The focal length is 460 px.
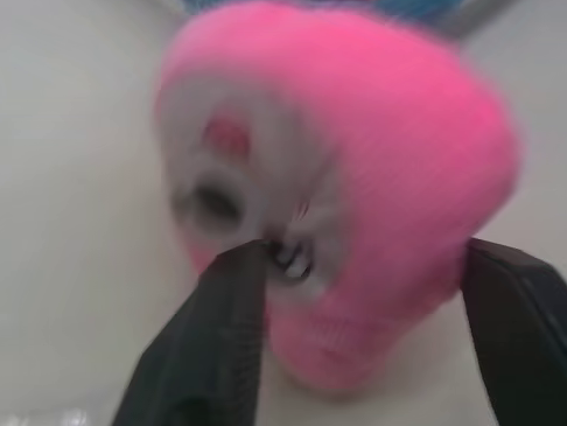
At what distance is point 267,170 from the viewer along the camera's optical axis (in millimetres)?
96

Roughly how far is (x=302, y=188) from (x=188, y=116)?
32mm

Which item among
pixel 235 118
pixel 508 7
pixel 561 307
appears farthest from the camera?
pixel 508 7

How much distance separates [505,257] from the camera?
76mm

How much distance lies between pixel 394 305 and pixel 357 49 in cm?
4.8

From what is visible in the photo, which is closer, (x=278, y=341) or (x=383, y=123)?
(x=383, y=123)

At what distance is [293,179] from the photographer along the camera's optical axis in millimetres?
92

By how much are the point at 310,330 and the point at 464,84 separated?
2.32 inches

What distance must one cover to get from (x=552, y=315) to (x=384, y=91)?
4.4 centimetres

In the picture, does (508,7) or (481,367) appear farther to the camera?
(508,7)

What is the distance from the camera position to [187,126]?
104 mm

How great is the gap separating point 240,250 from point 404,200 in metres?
0.03

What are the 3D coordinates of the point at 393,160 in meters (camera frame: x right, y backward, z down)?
(0.019, -0.077, -0.009)

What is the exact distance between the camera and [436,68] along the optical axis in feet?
0.27

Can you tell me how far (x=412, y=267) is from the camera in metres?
0.08

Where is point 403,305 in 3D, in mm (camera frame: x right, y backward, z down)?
(23, -88, 18)

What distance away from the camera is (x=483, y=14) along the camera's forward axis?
17.4 cm

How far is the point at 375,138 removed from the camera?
0.255 ft

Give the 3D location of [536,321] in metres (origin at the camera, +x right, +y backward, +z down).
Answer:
(0.037, -0.064, 0.016)

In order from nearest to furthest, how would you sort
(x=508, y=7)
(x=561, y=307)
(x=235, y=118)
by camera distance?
1. (x=561, y=307)
2. (x=235, y=118)
3. (x=508, y=7)

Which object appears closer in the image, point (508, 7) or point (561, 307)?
point (561, 307)

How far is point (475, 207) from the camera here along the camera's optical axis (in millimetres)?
80

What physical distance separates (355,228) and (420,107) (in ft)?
0.08
